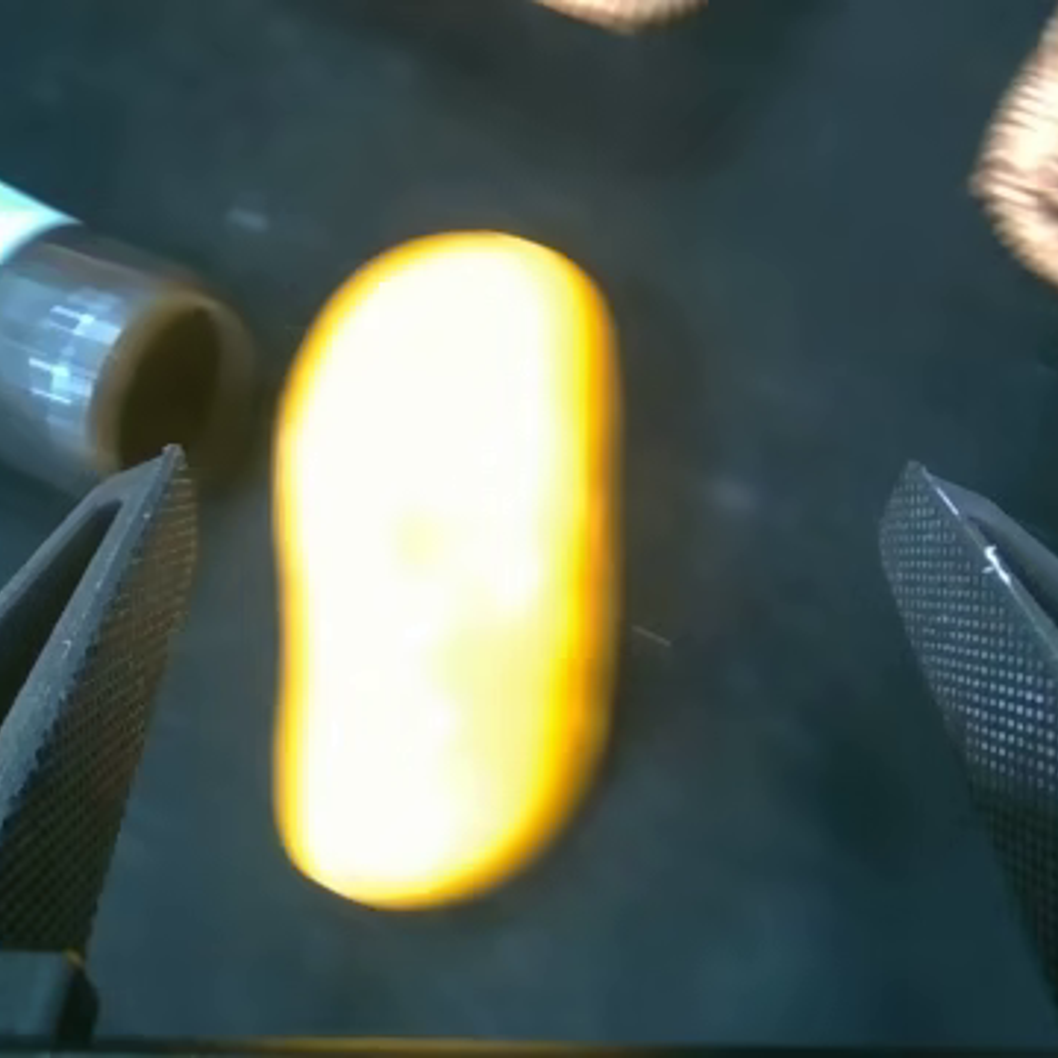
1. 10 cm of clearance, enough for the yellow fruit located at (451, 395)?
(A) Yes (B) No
A
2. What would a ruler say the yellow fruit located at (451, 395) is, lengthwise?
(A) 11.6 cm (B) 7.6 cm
A
